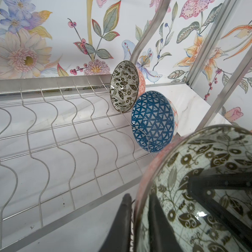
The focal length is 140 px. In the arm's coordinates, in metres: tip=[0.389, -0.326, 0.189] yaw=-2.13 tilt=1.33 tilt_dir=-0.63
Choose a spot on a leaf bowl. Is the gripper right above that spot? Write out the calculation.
Leaf bowl: pixel (124, 86)
Going straight down, the gripper lands at: (139, 203)
Error right in the picture: about -0.013 m
Error up in the picture: about 0.330 m
Picture right, in the arm's axes = (cos(yaw), sin(yaw)) = (cos(-2.13), sin(-2.13)) = (-0.531, -0.848)
Picture up, in the arm's axes = (-sin(yaw), cos(yaw)) = (0.848, -0.531)
Move = error right * picture right + error up * picture up = -0.013 * (-0.531, -0.848) + 0.330 * (0.848, -0.531) = (0.287, -0.164) m
New position = tip + move = (0.389, -0.326) + (0.287, -0.164) = (0.676, -0.490) m
Length of the move = sqrt(0.287^2 + (-0.164)^2) = 0.331 m
Lined up (within 0.02 m)? 0.331 >= 0.02, so no
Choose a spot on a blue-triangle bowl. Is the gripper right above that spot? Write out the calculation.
Blue-triangle bowl: pixel (153, 119)
Going straight down, the gripper lands at: (139, 203)
Error right in the picture: about 0.054 m
Error up in the picture: about 0.191 m
Picture right, in the arm's axes = (cos(yaw), sin(yaw)) = (cos(-2.13), sin(-2.13)) = (-0.531, -0.848)
Picture up, in the arm's axes = (-sin(yaw), cos(yaw)) = (0.848, -0.531)
Move = error right * picture right + error up * picture up = 0.054 * (-0.531, -0.848) + 0.191 * (0.848, -0.531) = (0.133, -0.147) m
New position = tip + move = (0.389, -0.326) + (0.133, -0.147) = (0.522, -0.473) m
Length of the move = sqrt(0.133^2 + (-0.147)^2) = 0.198 m
Lined up (within 0.02 m)? 0.198 >= 0.02, so no
